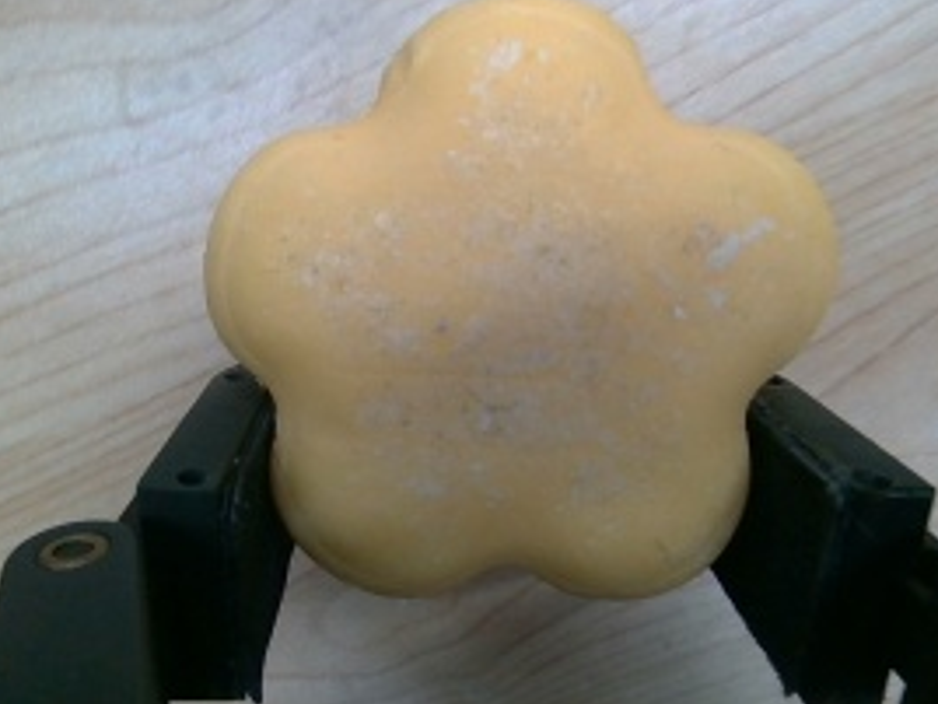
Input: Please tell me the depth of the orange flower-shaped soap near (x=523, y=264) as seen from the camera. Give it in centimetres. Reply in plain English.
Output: The range from the camera to the orange flower-shaped soap near (x=523, y=264) is 7 centimetres.
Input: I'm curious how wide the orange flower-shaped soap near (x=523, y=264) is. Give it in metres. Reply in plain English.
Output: For the orange flower-shaped soap near (x=523, y=264), the width is 0.06 metres.
